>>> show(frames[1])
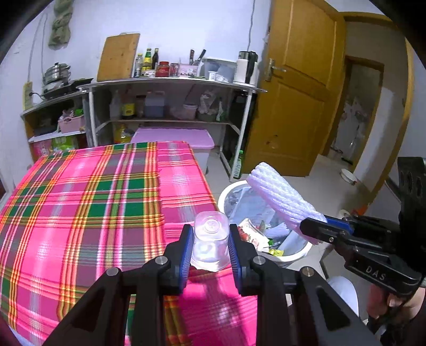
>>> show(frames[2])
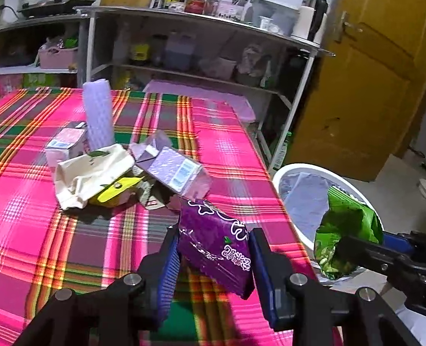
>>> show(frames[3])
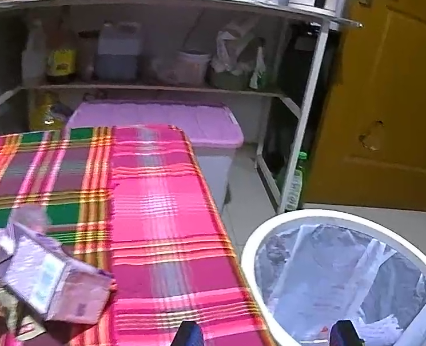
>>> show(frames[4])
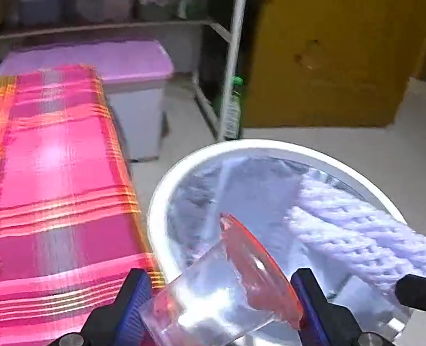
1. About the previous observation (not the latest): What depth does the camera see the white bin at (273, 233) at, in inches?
Looking through the camera, the white bin at (273, 233) is about 14.7in away.
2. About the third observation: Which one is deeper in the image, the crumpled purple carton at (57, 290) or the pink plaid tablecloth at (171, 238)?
Of the pink plaid tablecloth at (171, 238) and the crumpled purple carton at (57, 290), the one farther from the camera is the pink plaid tablecloth.
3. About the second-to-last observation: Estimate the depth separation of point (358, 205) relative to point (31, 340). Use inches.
Compared with point (31, 340), point (358, 205) is farther from the lens by 46.3in.
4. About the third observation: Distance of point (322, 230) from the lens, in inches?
Point (322, 230) appears at a camera distance of 16.2in.
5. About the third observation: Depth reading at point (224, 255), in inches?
Point (224, 255) appears at a camera distance of 11.4in.
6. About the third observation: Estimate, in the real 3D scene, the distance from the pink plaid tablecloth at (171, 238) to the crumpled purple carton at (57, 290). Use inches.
The pink plaid tablecloth at (171, 238) and the crumpled purple carton at (57, 290) are 5.4in apart.
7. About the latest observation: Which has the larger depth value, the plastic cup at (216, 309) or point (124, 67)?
Of the plastic cup at (216, 309) and point (124, 67), the one with the larger depth is point (124, 67).
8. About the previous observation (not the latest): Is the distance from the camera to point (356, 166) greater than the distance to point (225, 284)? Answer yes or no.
Yes
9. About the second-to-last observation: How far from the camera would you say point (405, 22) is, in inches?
The camera is separated from point (405, 22) by 40.3in.
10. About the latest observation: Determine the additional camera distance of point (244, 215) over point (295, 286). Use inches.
The depth offset of point (244, 215) relative to point (295, 286) is 11.1in.
